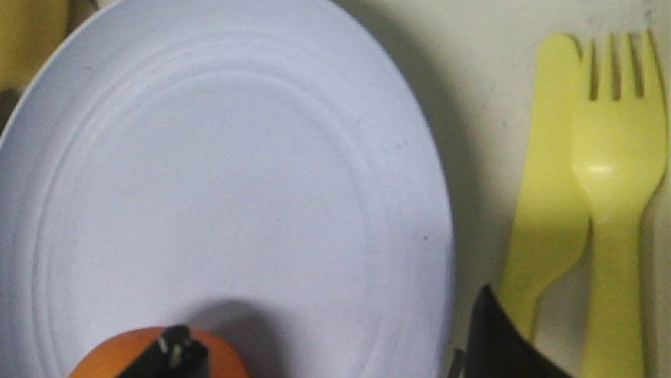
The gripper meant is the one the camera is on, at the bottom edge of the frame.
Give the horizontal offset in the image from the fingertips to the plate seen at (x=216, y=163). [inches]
Left by 1.8 inches
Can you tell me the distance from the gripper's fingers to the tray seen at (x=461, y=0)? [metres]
~0.141 metres
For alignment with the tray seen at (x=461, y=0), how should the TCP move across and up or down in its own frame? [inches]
Right by 1.7 inches, up by 2.5 inches
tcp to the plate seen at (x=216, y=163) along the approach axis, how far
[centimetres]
~13.6 centimetres
